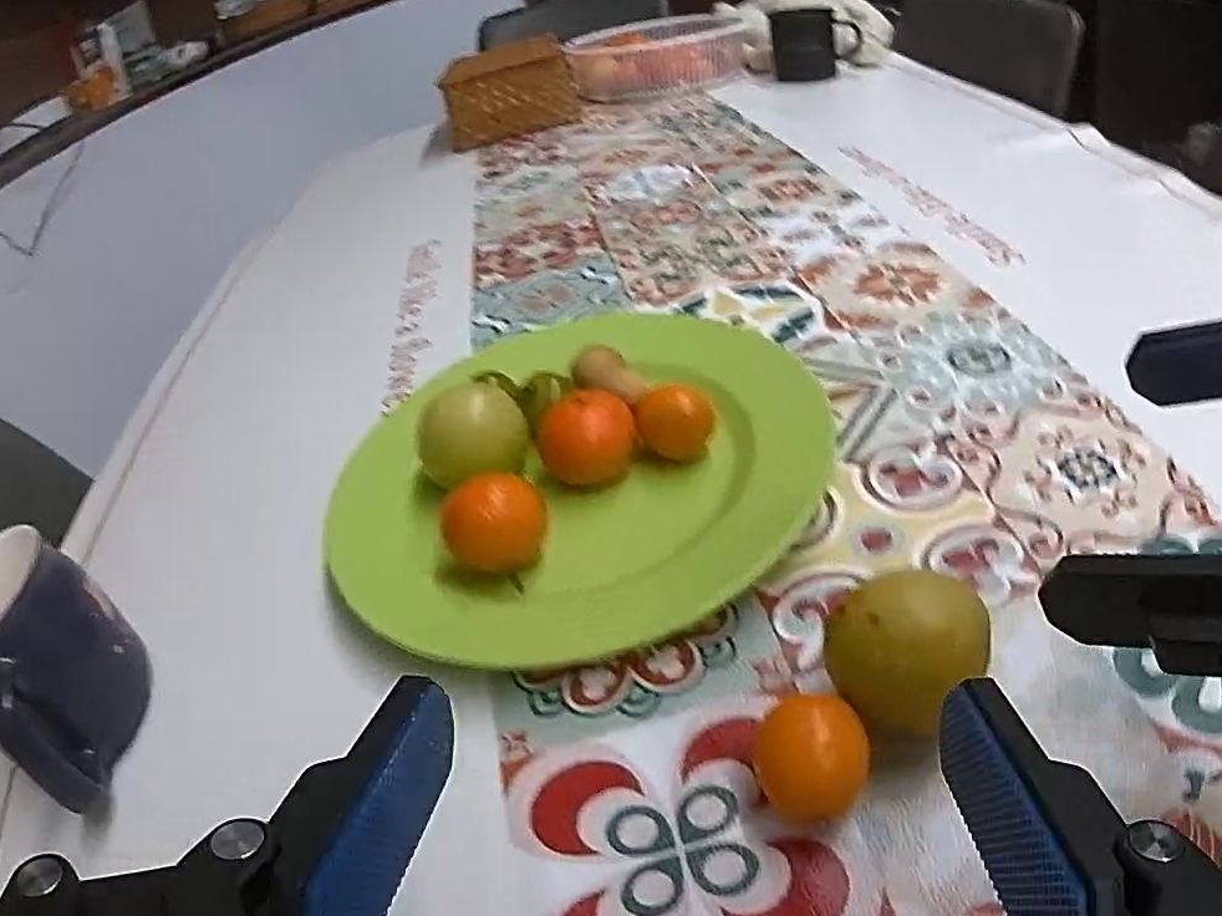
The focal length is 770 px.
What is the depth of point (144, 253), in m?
1.183
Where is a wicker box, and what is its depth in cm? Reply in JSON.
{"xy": [510, 88], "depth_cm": 79.3}
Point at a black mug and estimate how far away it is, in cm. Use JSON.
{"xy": [804, 41], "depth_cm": 81.3}
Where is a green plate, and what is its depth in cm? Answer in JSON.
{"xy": [678, 561], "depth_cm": 26.6}
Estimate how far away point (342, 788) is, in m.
0.086
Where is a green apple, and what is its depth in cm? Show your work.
Location: (472, 433)
Endpoints: (417, 444), (526, 419)
Apparent size = sqrt((526 - 417)^2 + (444 - 419)^2) = 112 px
Physical size ≈ 4.7 cm
Depth = focal length * physical size / apparent size = 770 * 4.7 / 112 = 32.3 cm
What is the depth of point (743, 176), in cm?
59.7
